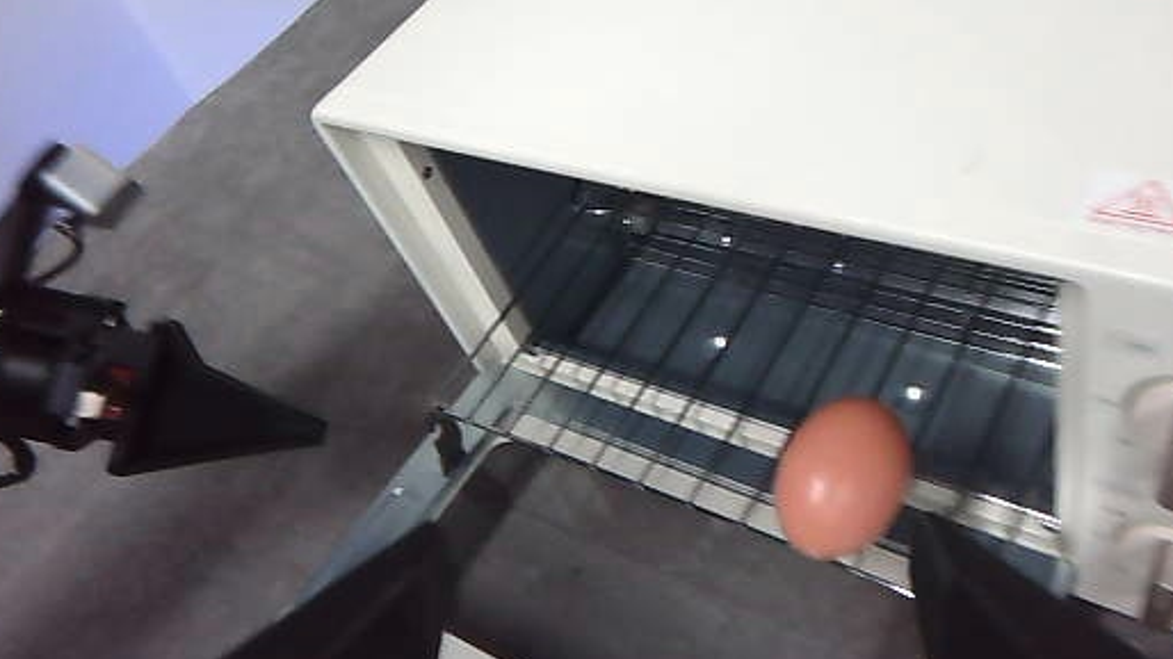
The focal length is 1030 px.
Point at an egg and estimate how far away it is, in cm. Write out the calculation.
Position in the image: (845, 468)
Opposite edges: (843, 400), (843, 555)
Apparent span = 555 - 400 = 155 px
Real span ≈ 5.6 cm
Depth = focal length * real span / apparent span = 1030 * 5.6 / 155 = 37.2 cm
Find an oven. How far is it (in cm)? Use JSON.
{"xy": [996, 142], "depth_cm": 29.1}
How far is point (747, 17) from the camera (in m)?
0.368
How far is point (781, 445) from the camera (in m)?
0.429
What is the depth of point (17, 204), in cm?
39.7
